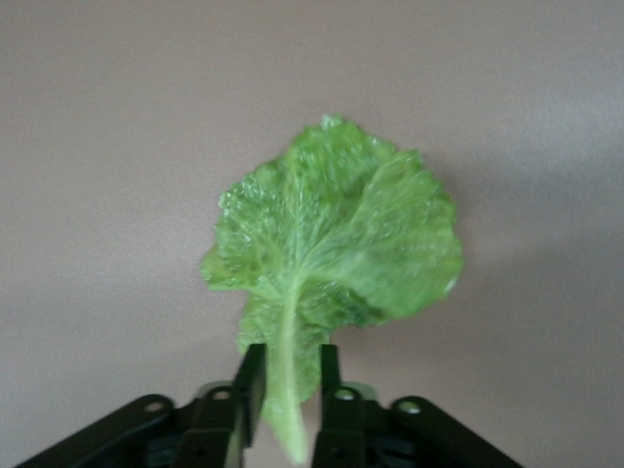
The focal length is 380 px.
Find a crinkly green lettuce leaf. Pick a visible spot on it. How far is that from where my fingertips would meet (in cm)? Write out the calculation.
Where the fingertips would meet: pixel (291, 381), depth ≈ 16.4 cm
Crinkly green lettuce leaf: pixel (336, 238), depth ≈ 18.7 cm
Ahead = object depth - fingertip depth = 18.7 - 16.4 = 2.3 cm
Right of the fingertips ≈ 2.1 cm
Down from the fingertips ≈ -6.2 cm
Distance = sqrt(ahead^2 + right^2 + down^2) = sqrt(2.3^2 + 2.1^2 + (-6.2)^2) = 6.9 cm
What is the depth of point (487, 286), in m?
0.201
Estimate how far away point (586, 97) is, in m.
0.191
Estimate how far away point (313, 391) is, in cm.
20.3
